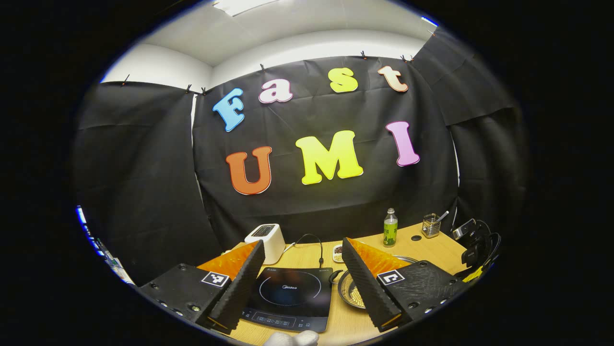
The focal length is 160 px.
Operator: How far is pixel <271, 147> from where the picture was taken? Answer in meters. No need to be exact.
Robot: 0.83 m
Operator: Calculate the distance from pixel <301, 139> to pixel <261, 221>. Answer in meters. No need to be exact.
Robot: 0.58 m
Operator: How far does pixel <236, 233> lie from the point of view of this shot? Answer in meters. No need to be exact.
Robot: 0.86 m
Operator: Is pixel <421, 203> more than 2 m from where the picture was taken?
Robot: Nope
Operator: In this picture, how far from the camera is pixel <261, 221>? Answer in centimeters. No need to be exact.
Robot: 84 cm
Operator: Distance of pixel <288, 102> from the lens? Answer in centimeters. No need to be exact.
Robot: 81 cm
